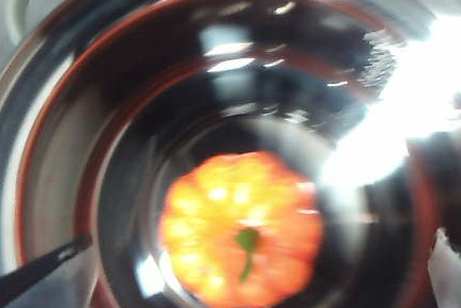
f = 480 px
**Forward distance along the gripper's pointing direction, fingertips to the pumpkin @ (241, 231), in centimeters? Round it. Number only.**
7

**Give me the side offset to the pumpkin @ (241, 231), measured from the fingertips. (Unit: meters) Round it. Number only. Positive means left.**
0.01

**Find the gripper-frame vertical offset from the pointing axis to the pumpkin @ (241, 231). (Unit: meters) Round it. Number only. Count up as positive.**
-0.04

